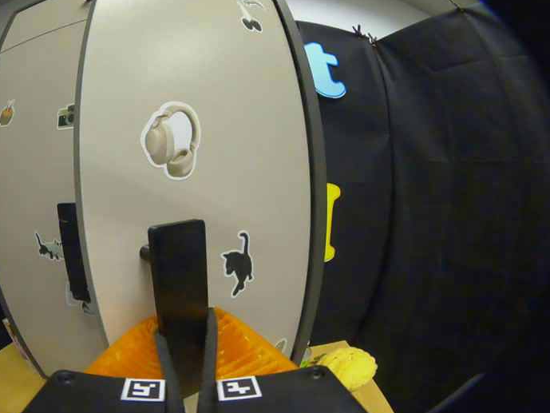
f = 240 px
Q: Checking: how far is pixel (x=362, y=211) from my camera right now?
A: Approximately 27.9 inches
Q: I want to know how far pixel (x=342, y=124) is from the camera.
A: Approximately 26.6 inches
Q: In this picture, how far from the camera is pixel (x=372, y=181)?
A: Approximately 27.7 inches
Q: 50 inches: is pixel (x=343, y=141) farther than that from the camera? (yes/no)
A: No
Q: Quick one: depth of pixel (x=381, y=157)?
A: Approximately 27.7 inches
